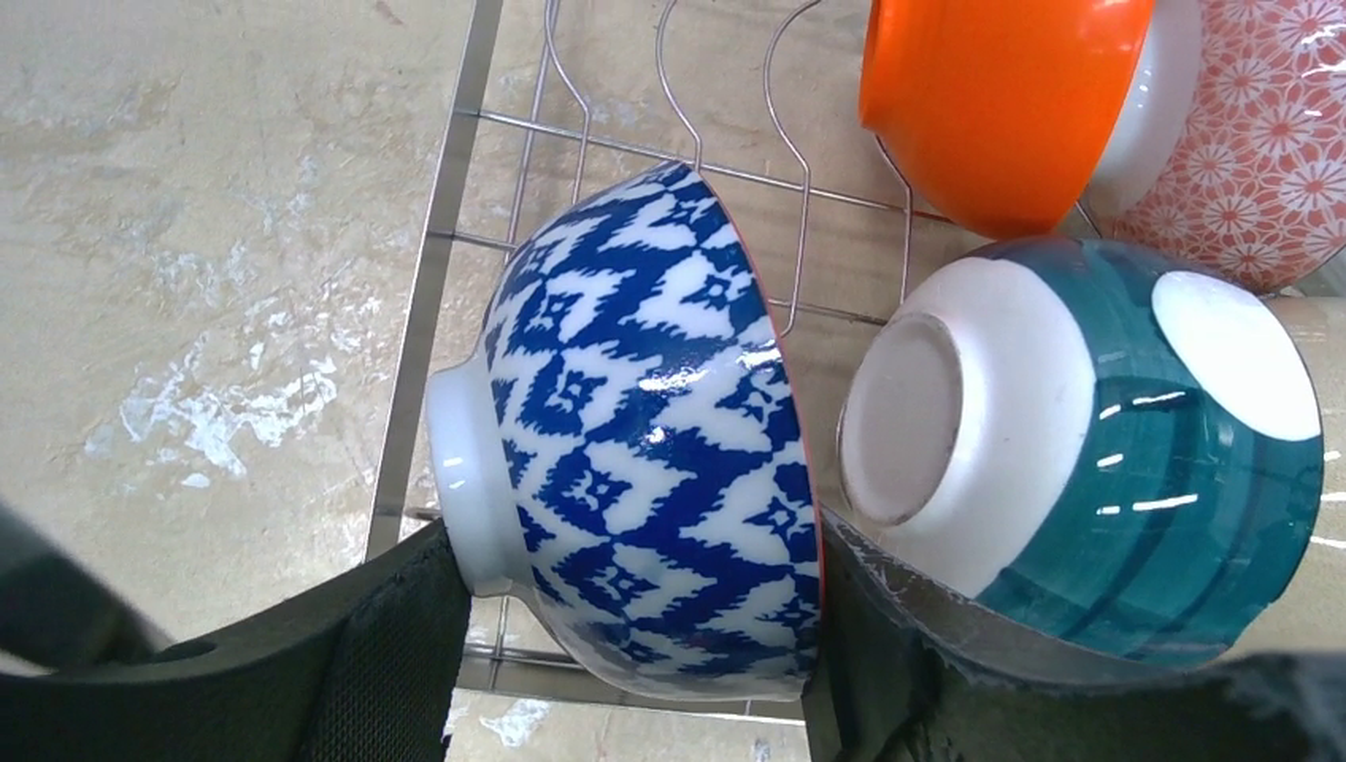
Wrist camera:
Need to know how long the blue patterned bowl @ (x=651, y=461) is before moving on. 3.4 inches
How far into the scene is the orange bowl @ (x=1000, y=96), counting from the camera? 6.8 inches
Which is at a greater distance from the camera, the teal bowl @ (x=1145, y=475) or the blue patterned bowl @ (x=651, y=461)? The teal bowl
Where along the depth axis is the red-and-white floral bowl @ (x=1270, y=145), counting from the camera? 6.9 inches
